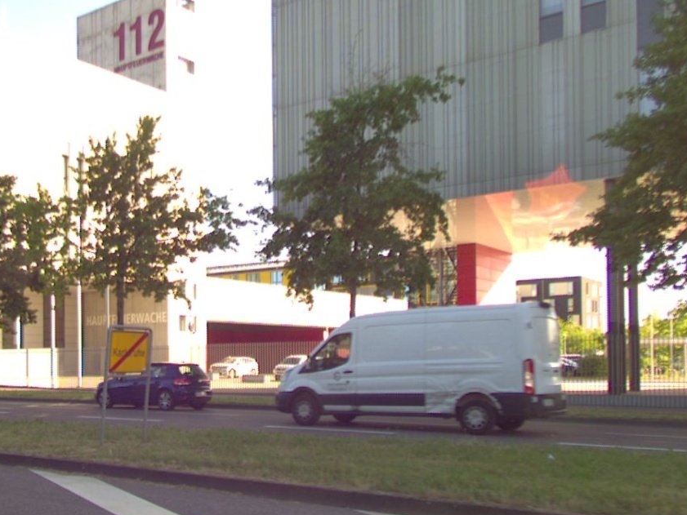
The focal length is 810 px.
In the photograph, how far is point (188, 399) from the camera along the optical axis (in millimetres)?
23188

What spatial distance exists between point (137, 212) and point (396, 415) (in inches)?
613

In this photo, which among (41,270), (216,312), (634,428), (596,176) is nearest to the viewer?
(634,428)

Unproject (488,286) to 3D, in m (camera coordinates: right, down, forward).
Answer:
(7.20, 1.57, 44.61)

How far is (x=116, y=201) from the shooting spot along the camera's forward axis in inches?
1187

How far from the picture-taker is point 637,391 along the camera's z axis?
15.6 m

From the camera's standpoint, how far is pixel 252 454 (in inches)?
375

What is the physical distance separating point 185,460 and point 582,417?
27.5 ft

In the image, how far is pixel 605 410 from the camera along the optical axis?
14.9 meters

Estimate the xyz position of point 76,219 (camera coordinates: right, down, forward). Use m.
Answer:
(-9.74, -1.43, 28.97)

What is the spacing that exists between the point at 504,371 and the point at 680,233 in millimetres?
7675

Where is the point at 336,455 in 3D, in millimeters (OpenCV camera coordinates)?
(-78, 2268, 9643)

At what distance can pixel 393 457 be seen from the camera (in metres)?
9.93

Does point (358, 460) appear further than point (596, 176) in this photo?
No

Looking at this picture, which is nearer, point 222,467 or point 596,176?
point 222,467

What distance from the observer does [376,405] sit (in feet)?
55.7

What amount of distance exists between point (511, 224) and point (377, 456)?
28.7 metres

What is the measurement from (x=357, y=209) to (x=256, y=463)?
1590 cm

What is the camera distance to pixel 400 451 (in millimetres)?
10438

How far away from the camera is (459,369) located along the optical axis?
1617cm

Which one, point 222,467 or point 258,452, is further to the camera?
point 258,452

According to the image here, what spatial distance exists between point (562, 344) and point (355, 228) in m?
11.6

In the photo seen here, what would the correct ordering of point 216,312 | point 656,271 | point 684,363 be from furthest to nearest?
point 216,312
point 684,363
point 656,271
